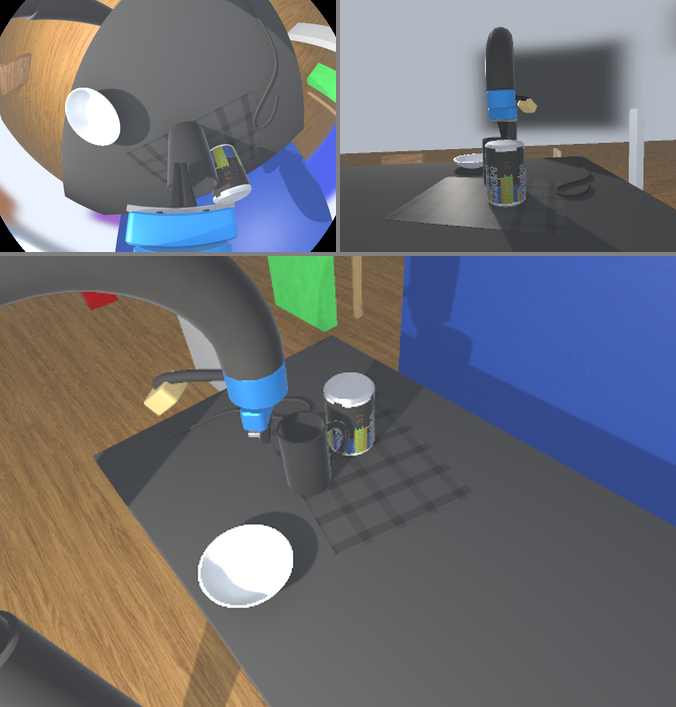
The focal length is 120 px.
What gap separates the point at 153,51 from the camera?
0.14 metres

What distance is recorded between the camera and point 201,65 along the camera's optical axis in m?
0.14

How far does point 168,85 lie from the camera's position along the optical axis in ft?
0.54

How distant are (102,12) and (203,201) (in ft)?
3.32

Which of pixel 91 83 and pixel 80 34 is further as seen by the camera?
pixel 80 34

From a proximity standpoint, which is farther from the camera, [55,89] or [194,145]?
[55,89]

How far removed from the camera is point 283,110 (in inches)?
6.88

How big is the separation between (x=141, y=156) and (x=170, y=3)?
0.940 ft

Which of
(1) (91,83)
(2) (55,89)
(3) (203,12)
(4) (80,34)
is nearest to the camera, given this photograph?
(3) (203,12)

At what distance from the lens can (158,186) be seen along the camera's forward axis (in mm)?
349

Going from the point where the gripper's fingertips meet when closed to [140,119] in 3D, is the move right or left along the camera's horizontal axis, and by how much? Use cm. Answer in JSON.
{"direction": "left", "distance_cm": 5.8}

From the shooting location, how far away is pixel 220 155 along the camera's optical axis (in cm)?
20.8

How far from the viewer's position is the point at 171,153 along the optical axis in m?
0.16

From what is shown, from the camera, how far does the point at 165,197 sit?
0.41 meters

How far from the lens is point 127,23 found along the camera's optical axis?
0.359 feet

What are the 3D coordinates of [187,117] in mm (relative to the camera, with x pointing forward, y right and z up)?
(196, 33, 14)

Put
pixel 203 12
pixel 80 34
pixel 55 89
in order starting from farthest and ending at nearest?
1. pixel 55 89
2. pixel 80 34
3. pixel 203 12

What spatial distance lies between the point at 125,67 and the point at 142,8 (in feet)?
0.30

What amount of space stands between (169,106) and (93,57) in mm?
145

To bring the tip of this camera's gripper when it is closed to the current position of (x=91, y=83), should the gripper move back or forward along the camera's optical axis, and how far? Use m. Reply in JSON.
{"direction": "forward", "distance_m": 0.043}

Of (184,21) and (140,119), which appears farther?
(140,119)

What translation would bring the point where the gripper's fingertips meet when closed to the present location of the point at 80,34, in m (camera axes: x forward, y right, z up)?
(0.452, -0.734, 0.792)

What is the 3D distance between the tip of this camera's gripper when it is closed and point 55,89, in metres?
1.49

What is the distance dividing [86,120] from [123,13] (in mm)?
197

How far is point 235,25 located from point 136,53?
0.482 ft

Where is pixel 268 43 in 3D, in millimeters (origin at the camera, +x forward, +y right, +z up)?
(107, 162, 132)

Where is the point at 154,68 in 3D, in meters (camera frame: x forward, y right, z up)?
(0.149, -0.018, 0.079)
